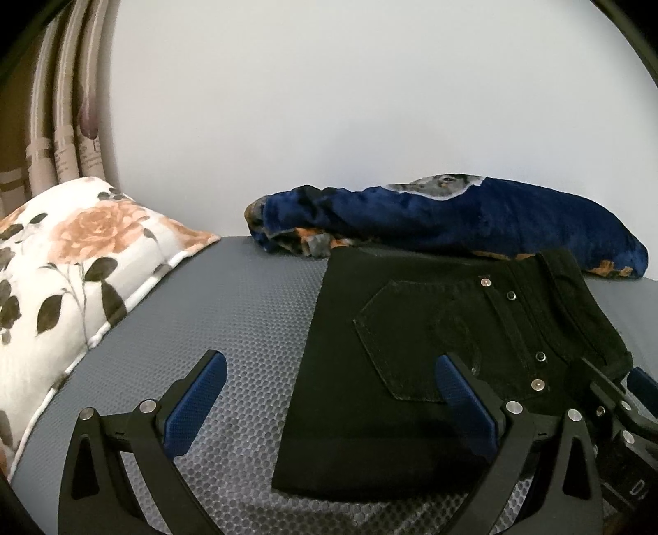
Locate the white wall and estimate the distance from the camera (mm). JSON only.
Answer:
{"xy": [329, 103], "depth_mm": 336}

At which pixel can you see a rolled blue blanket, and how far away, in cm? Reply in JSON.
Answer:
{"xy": [473, 218], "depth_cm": 27.2}

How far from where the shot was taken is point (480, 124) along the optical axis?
11.56 inches

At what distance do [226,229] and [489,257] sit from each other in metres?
0.472

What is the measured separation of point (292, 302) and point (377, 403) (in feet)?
0.511

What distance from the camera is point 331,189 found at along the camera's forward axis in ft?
1.120

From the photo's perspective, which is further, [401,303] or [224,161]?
[224,161]

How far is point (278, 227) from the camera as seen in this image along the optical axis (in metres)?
0.337

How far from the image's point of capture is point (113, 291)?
0.762 feet

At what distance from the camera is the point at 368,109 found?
0.329m

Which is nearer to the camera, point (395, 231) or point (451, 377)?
point (451, 377)

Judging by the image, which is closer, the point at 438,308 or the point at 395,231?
the point at 438,308

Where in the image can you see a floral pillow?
(70, 264)

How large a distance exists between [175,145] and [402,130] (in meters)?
0.457

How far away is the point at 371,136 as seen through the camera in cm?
35.1

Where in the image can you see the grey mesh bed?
(230, 313)

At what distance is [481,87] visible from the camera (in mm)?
259

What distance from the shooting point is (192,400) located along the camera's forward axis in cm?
7.5

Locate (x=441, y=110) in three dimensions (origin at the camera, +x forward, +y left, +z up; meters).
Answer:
(0.301, -0.172, 0.260)

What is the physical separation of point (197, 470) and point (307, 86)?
489mm

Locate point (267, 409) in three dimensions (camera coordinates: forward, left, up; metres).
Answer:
(0.160, 0.044, -0.093)
